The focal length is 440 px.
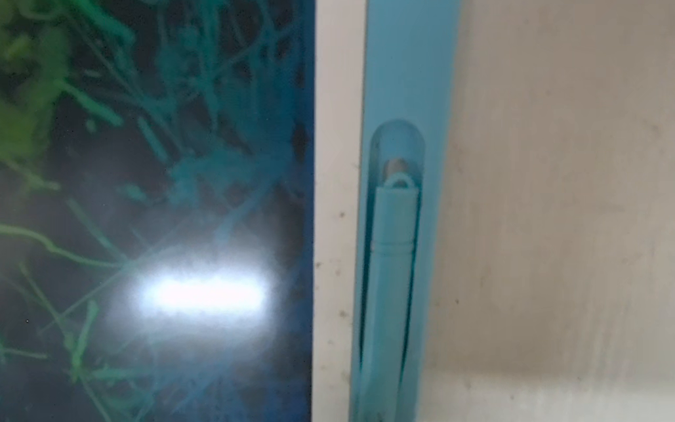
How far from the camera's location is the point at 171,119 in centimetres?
8.5

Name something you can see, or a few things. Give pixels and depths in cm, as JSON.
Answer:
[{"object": "stylus", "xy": [389, 306], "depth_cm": 9.4}]

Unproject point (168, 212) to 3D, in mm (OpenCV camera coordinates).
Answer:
(-34, 0, 90)

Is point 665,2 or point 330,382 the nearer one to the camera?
point 665,2

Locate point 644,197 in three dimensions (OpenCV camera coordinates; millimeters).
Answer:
(61, -2, 86)

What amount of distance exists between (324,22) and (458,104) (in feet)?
0.09

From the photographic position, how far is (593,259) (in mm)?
90

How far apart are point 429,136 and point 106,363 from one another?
0.09 metres

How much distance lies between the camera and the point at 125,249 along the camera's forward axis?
0.09 meters

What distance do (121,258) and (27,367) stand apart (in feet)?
0.12

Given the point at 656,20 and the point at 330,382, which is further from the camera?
the point at 330,382

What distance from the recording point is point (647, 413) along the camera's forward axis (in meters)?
0.10

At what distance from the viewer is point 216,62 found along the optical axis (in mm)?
82

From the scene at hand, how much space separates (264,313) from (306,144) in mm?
36

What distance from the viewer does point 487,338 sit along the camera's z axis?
96mm

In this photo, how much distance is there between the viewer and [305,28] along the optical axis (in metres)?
0.08

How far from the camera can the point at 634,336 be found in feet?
0.31
